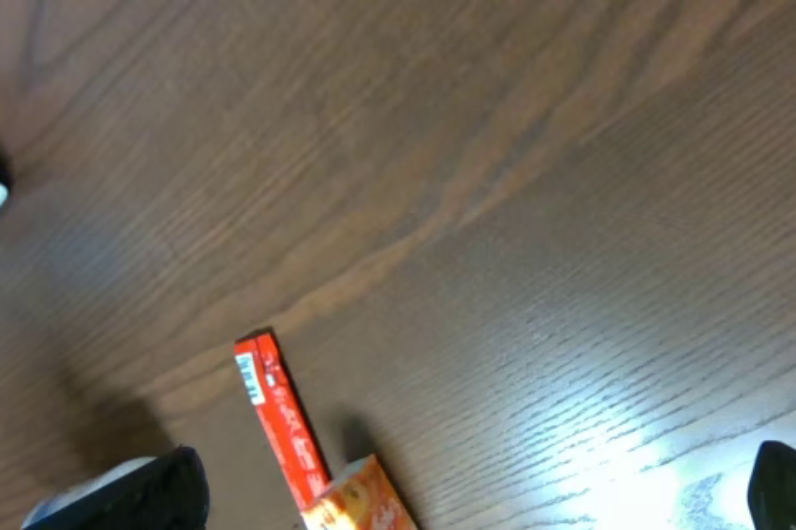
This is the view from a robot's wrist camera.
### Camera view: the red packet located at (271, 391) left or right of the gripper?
Left.

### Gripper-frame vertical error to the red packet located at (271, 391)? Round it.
Down 12cm.

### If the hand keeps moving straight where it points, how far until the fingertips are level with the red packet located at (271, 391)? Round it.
21cm.

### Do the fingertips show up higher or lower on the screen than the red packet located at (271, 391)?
Lower.

